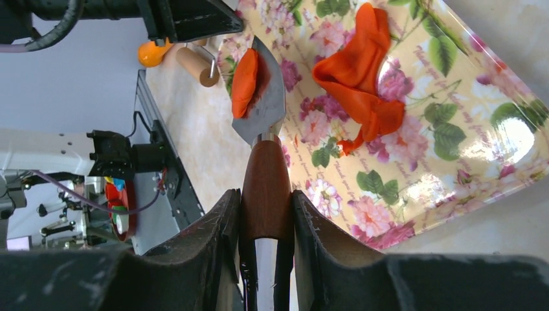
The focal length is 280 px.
[INFO] point <522, 162> depth value: 0.14 m
[INFO] point <377, 81> depth value: 0.20 m
[INFO] point <42, 148> depth value: 0.45 m
[INFO] point <87, 78> depth value: 0.72 m
[INFO] point <333, 98> depth value: 0.24 m
[INFO] point <417, 206> depth value: 0.19 m
[INFO] sensor-to-point <208, 289> distance: 0.06 m
[INFO] Distance (point <42, 148>, point <87, 78>): 0.35 m
